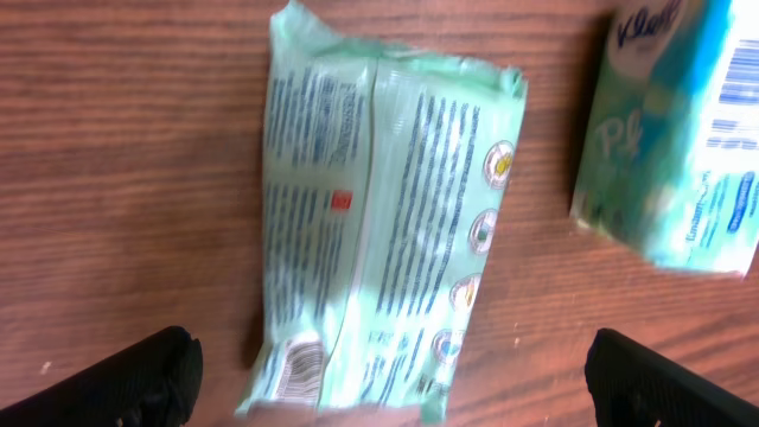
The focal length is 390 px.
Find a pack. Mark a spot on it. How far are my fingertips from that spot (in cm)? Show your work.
Where the fingertips would meet: at (376, 351), depth ~ 9.5 cm
Pack: at (394, 118), depth ~ 10.1 cm
Ahead = object depth - fingertip depth = 10.1 - 9.5 = 0.6 cm
Right of the fingertips ~ 0.5 cm
Down from the fingertips ~ -5.9 cm
Distance = sqrt(ahead**2 + right**2 + down**2) = sqrt(0.6**2 + 0.5**2 + (-5.9)**2) = 6.0 cm
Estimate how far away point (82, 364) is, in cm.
13.5
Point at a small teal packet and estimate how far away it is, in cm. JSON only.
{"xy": [668, 187], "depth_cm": 9.5}
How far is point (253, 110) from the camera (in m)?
0.123
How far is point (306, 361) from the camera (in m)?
0.114
